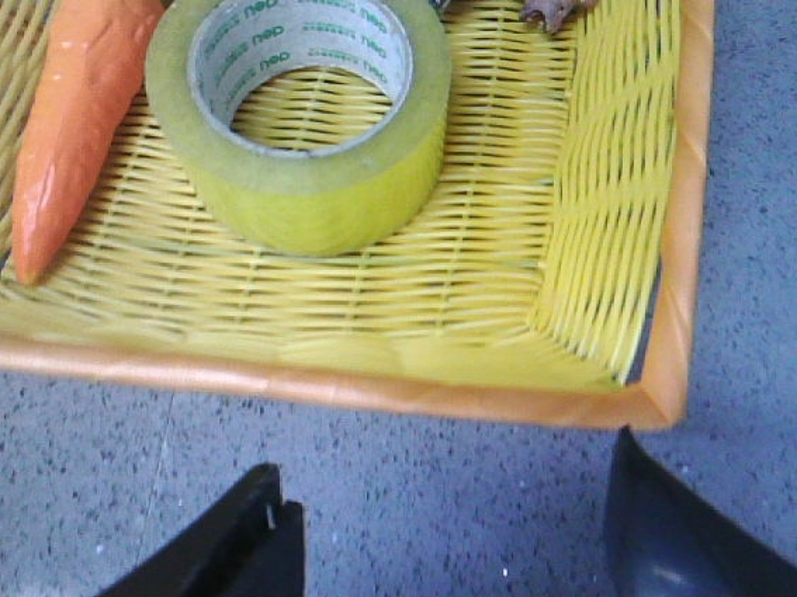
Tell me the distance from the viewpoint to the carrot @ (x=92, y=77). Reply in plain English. Maybe 27.3 cm.
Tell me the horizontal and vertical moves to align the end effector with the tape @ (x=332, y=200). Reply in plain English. The offset is 4.1 cm left and 2.5 cm up.
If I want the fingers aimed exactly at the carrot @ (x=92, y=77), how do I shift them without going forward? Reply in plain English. Shift 13.9 cm left and 6.4 cm up.
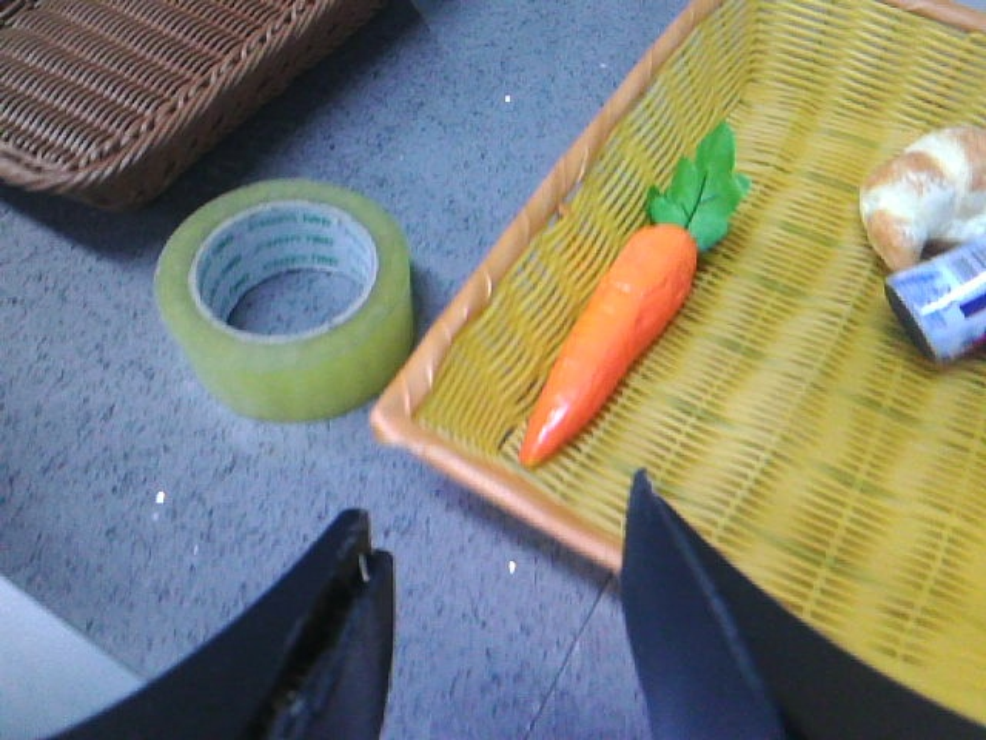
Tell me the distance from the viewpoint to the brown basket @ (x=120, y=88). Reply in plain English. Maybe 45.0 cm.
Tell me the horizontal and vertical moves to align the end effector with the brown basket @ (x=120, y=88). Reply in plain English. The offset is 22.2 cm left and 5.8 cm up.
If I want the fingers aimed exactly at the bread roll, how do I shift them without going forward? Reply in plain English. Shift 20.7 cm right and 0.9 cm up.
